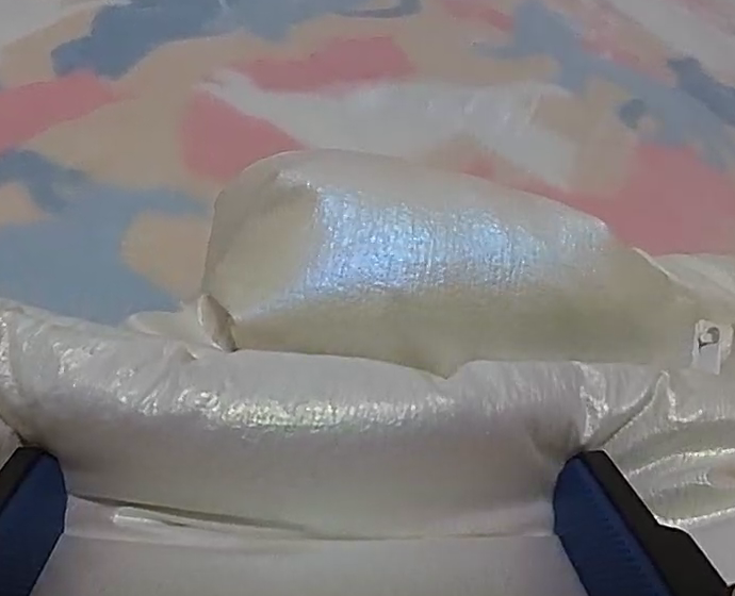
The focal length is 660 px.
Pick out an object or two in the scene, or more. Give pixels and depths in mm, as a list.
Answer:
- white pearly puffer jacket [414, 245]: 120 mm

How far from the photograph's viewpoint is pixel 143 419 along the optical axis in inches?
4.02

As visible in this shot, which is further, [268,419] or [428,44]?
[428,44]

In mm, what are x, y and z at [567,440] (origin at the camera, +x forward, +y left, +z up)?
(116, -37, -26)

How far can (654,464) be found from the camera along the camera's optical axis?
4.79 inches

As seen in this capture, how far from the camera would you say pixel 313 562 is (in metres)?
0.112

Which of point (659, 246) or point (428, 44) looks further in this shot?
point (428, 44)

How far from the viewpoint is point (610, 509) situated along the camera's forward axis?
0.322 feet

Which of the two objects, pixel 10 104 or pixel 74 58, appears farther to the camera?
pixel 74 58

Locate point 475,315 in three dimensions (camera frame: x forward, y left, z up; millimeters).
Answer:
(121, -20, -3)

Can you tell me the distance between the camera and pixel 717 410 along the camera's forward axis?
12.2 cm

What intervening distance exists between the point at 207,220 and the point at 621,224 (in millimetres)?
141

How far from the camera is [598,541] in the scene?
0.328 ft

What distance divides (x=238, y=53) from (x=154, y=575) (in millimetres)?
227

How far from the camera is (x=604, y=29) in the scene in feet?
1.133

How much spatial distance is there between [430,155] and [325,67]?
7.2 cm

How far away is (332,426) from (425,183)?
0.170ft

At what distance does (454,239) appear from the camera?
0.399 ft
